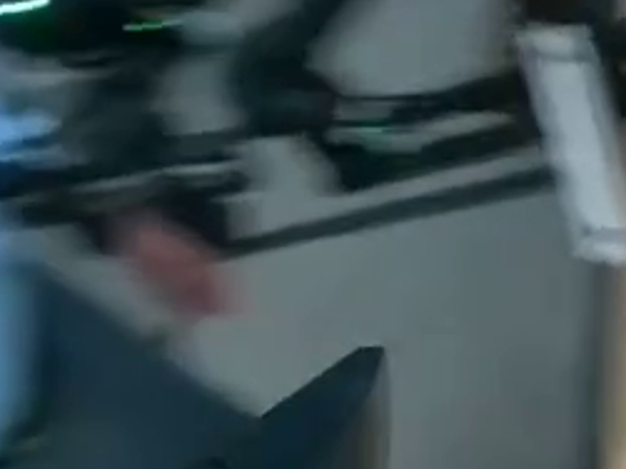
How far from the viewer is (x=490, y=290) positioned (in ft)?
1.770

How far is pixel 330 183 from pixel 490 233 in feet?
0.602

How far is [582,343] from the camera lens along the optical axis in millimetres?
470

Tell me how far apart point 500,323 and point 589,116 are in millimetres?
147

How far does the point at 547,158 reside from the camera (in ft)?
1.831

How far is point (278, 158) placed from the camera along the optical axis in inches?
29.23

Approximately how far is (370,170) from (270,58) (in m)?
0.125

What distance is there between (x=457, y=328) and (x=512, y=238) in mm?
73

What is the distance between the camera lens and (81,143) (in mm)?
546

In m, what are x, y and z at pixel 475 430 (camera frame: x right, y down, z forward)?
(0.101, 0.122, 0.494)

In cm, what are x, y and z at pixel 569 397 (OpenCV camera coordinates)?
(15.1, 9.7, 45.8)

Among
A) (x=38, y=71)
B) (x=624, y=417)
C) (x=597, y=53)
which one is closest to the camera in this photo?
(x=624, y=417)

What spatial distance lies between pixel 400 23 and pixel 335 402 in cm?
58.6

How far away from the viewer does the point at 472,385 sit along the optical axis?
51.2 centimetres

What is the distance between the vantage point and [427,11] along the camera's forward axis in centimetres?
63.6

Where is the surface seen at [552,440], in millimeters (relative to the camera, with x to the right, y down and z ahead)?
(139, 120, 453)

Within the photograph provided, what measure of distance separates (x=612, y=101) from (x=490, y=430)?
23.8 cm

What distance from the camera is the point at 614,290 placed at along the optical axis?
472mm

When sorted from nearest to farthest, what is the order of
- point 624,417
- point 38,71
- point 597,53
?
point 624,417
point 597,53
point 38,71

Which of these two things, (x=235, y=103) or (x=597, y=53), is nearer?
(x=597, y=53)

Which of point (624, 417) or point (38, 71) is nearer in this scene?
point (624, 417)

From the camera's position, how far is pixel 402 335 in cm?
57.6
